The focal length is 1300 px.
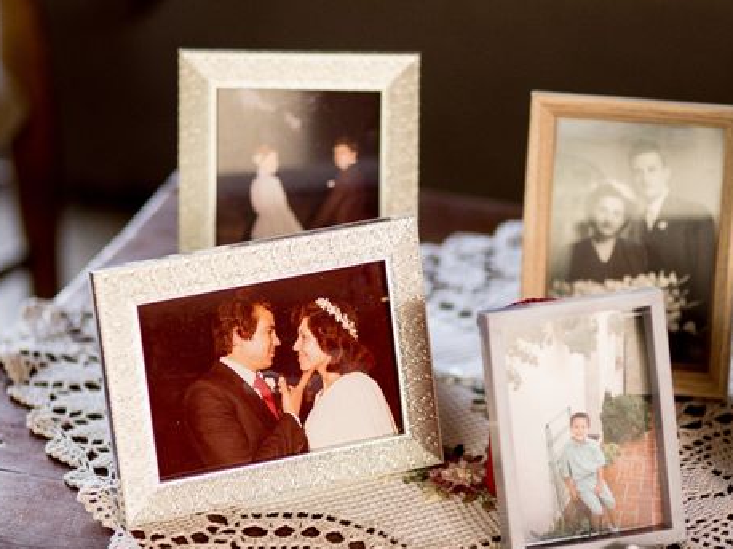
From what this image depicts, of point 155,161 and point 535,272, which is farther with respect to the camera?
point 155,161

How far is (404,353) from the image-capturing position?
3.40ft

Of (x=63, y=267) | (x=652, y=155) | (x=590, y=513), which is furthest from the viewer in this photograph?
(x=63, y=267)

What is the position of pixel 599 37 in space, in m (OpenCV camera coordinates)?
(0.40, -0.41, 2.23)

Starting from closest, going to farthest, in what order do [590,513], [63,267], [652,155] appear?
[590,513], [652,155], [63,267]

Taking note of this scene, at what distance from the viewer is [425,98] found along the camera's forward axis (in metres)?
2.36

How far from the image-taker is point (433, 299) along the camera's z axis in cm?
138

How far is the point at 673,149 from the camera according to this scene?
1136mm

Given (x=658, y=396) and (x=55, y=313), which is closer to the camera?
(x=658, y=396)

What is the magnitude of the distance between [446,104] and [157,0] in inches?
23.1

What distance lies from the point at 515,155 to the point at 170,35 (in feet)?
2.29

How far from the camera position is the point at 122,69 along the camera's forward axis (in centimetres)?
256

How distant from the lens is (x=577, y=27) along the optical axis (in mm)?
2238

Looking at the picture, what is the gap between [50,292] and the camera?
225 cm

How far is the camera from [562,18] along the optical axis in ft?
7.35

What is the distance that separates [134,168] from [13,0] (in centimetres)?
67

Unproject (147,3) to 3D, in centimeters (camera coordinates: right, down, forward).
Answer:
(-41, -51, 248)

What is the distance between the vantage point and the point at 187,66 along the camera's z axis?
1.24 metres

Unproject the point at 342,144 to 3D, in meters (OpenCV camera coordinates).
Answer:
(-0.02, -0.13, 1.26)

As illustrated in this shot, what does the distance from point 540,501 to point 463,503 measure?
96mm

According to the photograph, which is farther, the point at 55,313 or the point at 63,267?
the point at 63,267

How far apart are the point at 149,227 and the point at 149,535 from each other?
1.90ft

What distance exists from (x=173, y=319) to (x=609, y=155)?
0.42 m
